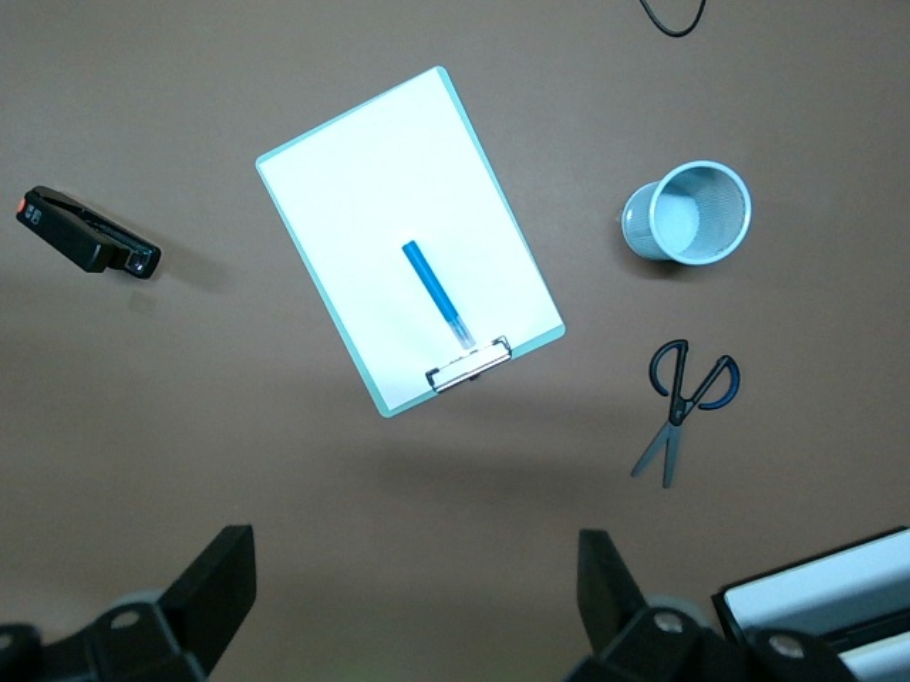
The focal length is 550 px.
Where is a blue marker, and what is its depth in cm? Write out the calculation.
Pixel: (413, 249)
Edges: (407, 243), (470, 347)
Size in the image = √((470 − 407)² + (347 − 243)²) = 122 px
Physical size ≈ 12.9 cm
Depth = focal length × physical size ÷ size in the image = 550 × 12.9 ÷ 122 = 58.2 cm
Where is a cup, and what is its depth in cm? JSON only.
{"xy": [687, 219], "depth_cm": 56.5}
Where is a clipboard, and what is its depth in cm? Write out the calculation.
Pixel: (393, 174)
Edges: (347, 112), (478, 374)
Size in the image = √((478 − 347)² + (374 − 112)²) = 293 px
Physical size ≈ 30.8 cm
Depth = focal length × physical size ÷ size in the image = 550 × 30.8 ÷ 293 = 57.8 cm
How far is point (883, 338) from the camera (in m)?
0.585
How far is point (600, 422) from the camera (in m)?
0.602
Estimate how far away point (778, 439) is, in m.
0.599
